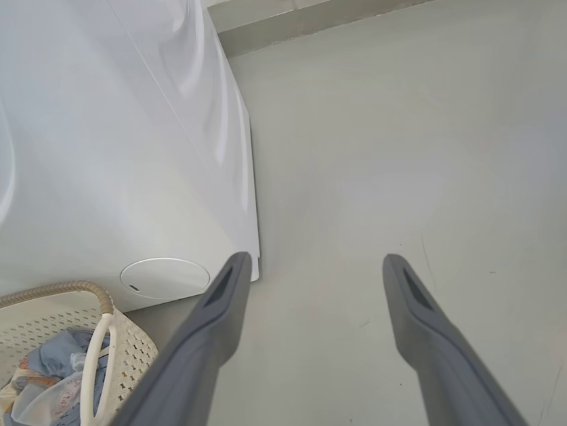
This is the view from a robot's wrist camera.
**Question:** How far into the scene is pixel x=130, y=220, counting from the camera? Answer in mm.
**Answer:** 337 millimetres

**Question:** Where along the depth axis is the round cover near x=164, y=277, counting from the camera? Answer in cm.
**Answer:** 42.8 centimetres

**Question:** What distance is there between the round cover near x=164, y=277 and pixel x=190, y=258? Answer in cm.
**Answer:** 5.5 centimetres

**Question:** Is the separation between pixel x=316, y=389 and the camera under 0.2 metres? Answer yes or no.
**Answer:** no

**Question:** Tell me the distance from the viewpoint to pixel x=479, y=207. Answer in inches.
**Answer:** 18.0 inches

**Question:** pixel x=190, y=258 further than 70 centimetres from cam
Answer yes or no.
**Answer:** no

